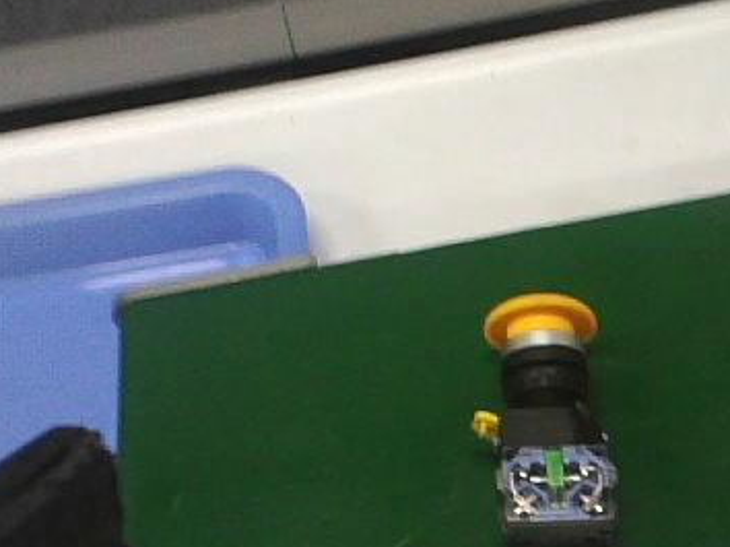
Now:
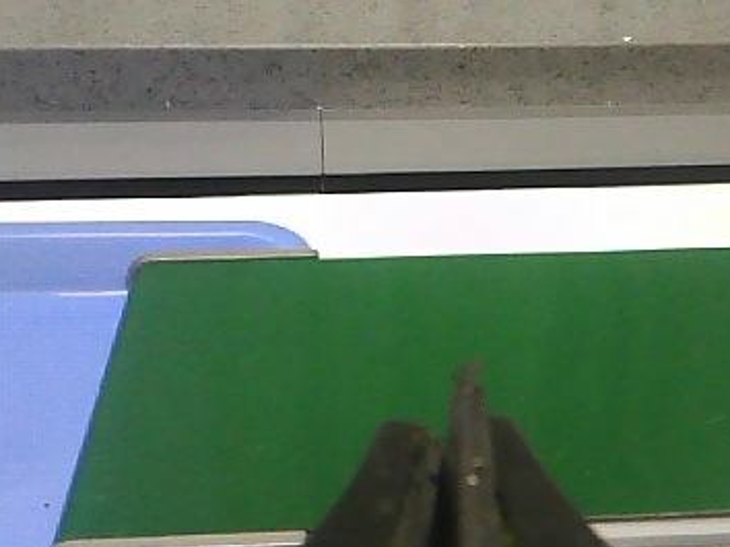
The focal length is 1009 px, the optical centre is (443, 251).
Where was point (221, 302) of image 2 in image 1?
[220, 347]
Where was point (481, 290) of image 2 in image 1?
[498, 287]
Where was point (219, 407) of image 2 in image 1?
[244, 504]
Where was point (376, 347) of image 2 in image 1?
[395, 392]
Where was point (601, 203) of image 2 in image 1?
[611, 47]
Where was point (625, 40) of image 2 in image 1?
out of view
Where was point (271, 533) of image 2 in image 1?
out of view
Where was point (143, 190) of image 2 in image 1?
[99, 105]
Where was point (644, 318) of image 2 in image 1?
[680, 308]
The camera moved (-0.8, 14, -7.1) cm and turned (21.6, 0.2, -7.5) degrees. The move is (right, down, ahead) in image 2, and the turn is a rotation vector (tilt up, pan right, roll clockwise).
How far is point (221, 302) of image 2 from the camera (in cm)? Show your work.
In image 1: (220, 347)
Lens distortion: small
Without the rotation = (220, 347) rotated by (-21.6, -0.2, 7.5) degrees = (153, 729)
Parallax in y = 729 - 302 = 427 px
Pixels from centre = 729 - 251 = 478 px
Depth = (focal length * move down - pixels from centre * move ahead) / parallax = (1009 * 14 - 478 * (-7.1)) / 427 = (14126 - (-3393.8)) / 427 = 17519.8 / 427 = 41.0 cm
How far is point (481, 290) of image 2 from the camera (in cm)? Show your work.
In image 1: (498, 287)
Lens distortion: small
Without the rotation = (498, 287) rotated by (-21.6, -0.2, 7.5) degrees = (467, 699)
Parallax in y = 699 - 290 = 409 px
Pixels from centre = 699 - 251 = 448 px
Depth = (focal length * move down - pixels from centre * move ahead) / parallax = (1009 * 14 - 448 * (-7.1)) / 409 = (14126 - (-3180.8)) / 409 = 17306.8 / 409 = 42.3 cm
